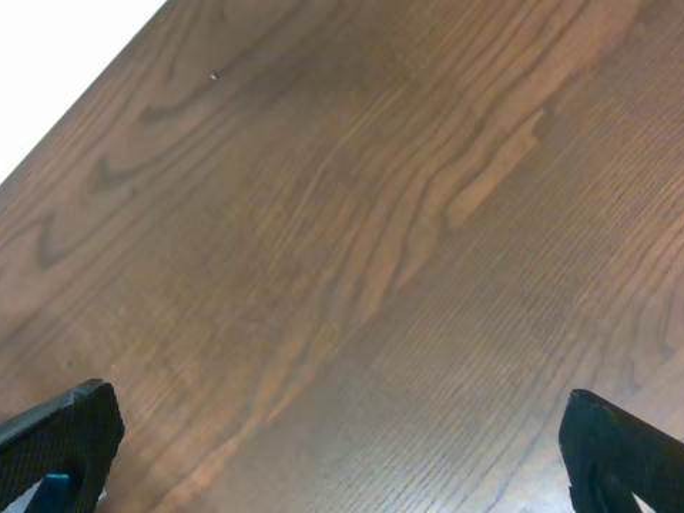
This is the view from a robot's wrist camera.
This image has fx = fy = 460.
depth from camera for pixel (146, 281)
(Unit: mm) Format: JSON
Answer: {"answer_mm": 420}
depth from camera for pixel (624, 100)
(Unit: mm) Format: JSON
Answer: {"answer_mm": 370}
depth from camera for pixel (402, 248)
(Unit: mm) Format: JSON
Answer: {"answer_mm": 385}
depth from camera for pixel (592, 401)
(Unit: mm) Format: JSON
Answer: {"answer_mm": 84}
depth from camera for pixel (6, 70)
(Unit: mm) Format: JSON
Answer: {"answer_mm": 375}
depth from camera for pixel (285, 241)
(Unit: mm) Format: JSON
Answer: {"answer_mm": 402}
